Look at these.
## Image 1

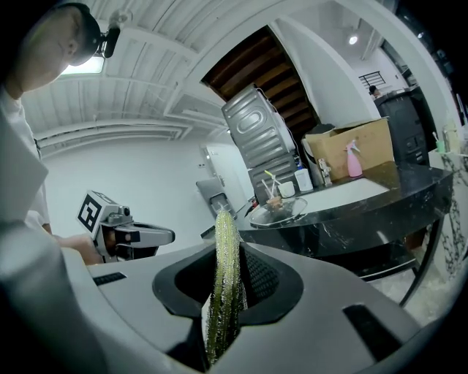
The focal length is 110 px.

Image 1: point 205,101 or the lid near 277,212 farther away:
Point 205,101.
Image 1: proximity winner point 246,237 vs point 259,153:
Point 246,237.
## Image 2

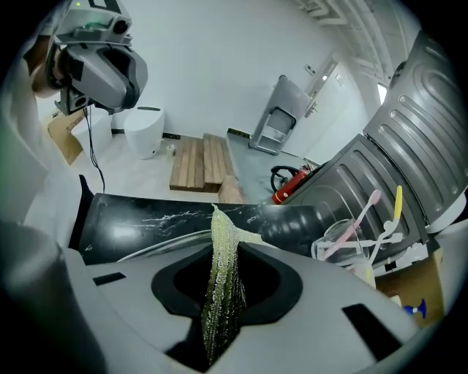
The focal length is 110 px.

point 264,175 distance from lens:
1.40 m.
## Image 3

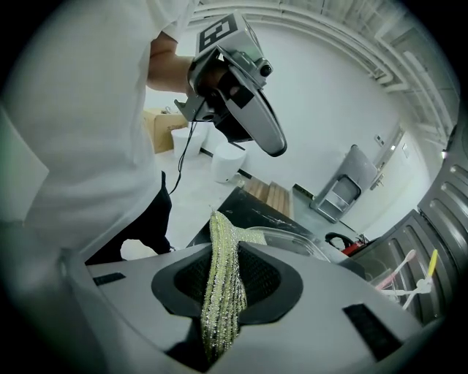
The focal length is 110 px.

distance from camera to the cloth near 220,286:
0.07 m.
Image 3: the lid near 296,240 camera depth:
0.17 m.
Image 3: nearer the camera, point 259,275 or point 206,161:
Point 259,275.
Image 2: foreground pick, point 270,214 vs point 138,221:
Point 138,221.
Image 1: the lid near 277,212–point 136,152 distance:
2.33 m.
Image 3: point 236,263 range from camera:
0.08 m.
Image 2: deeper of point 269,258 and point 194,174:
Point 194,174.
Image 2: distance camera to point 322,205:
0.47 m.
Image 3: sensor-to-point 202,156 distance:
1.99 m.
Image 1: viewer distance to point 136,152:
1.59 m.
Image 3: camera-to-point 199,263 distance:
0.07 m.
